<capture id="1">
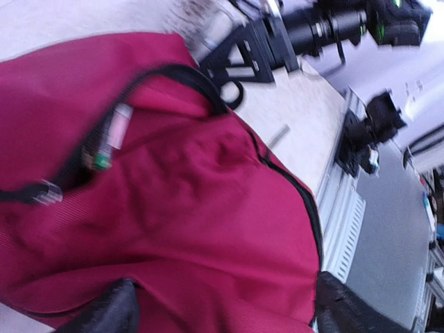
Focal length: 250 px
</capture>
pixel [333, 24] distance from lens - 21.5 cm.
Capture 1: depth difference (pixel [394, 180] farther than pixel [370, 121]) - 12.3 cm.
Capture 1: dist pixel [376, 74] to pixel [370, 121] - 24.9 cm.
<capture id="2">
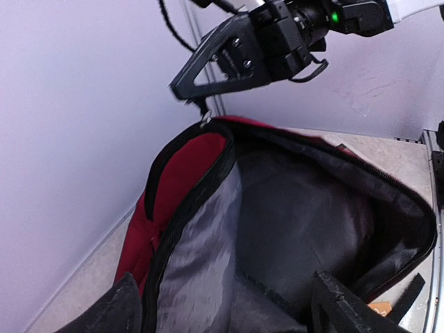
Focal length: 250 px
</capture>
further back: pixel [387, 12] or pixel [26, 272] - Pixel [26, 272].
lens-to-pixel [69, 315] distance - 40.5 cm.
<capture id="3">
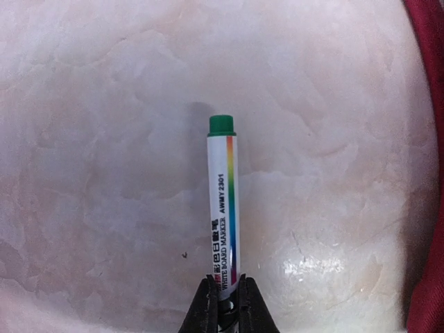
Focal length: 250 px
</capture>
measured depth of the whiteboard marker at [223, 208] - 8.6 cm.
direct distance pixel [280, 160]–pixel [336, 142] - 2.8 cm.
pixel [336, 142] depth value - 10.0 cm.
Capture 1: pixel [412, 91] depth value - 33.2 cm.
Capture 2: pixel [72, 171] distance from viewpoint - 51.2 cm.
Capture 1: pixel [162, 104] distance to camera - 20.9 cm.
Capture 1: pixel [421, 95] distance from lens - 31.8 cm.
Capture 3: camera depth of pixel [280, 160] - 10.0 cm.
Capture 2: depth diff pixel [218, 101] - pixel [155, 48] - 26.8 cm.
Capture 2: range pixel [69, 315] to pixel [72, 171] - 34.2 cm.
